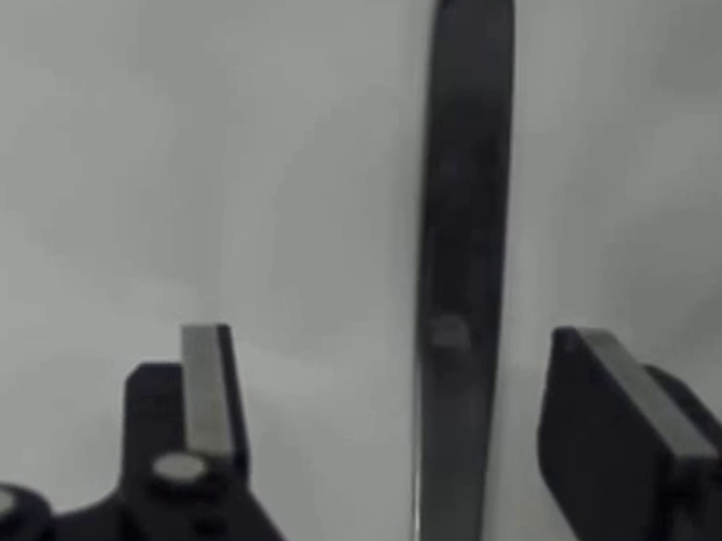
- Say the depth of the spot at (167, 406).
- ~142 mm
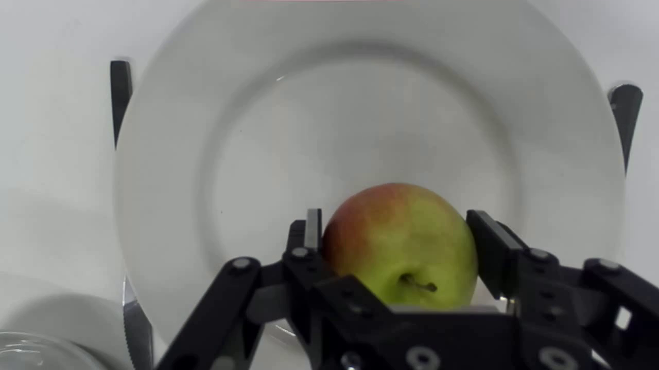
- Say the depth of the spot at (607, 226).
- ~191 mm
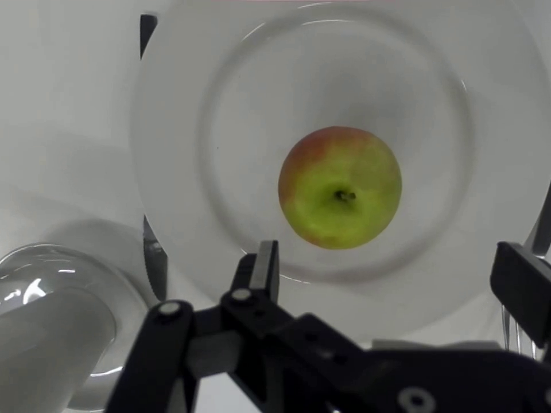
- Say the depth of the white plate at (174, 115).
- ~264 mm
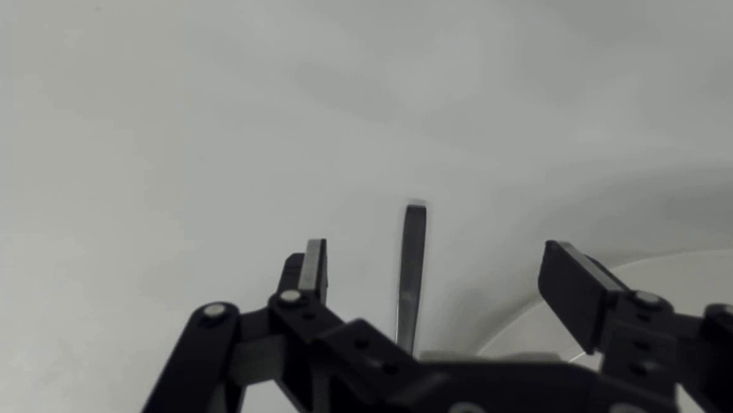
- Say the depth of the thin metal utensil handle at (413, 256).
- ~222 mm
